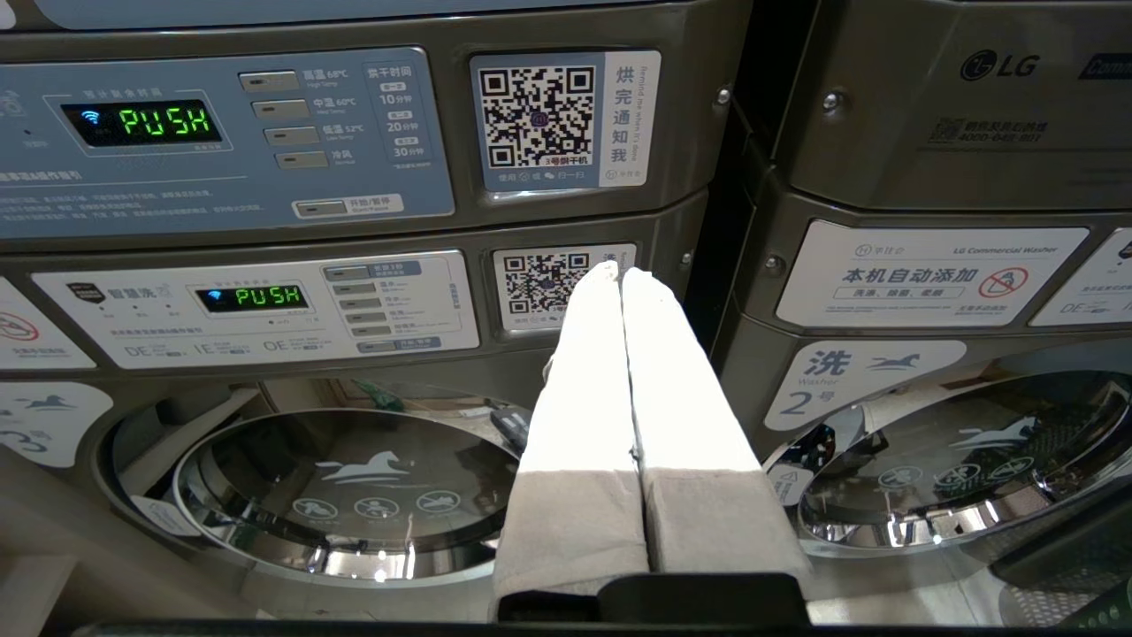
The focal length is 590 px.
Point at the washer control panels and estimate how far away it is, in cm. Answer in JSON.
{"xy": [248, 301], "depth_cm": 41.4}
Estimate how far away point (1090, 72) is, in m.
0.314
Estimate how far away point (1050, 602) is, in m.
1.169
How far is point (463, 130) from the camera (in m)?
0.324
